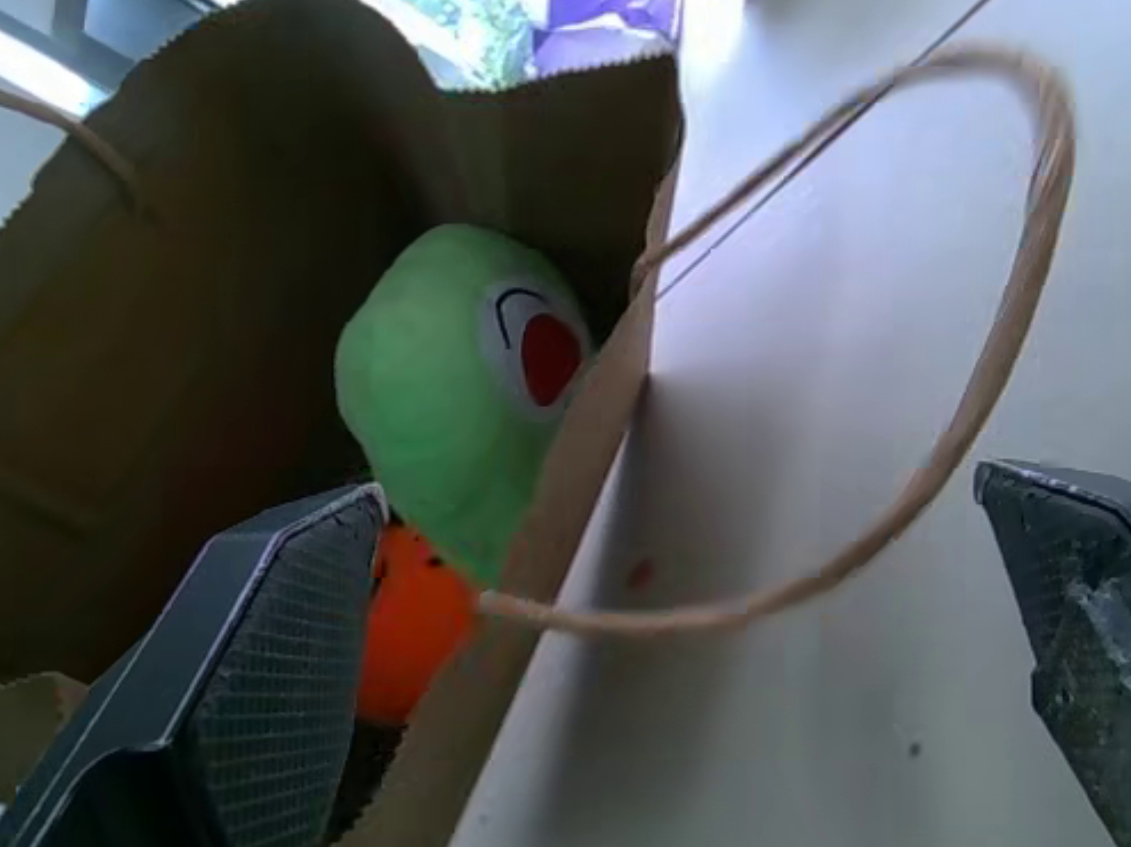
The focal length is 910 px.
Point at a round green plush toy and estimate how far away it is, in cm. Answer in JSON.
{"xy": [467, 350], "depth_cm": 24.1}
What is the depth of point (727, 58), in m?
0.443
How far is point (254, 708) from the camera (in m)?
0.069
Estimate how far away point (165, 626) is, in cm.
6.9
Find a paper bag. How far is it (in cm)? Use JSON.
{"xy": [110, 316], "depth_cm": 28.3}
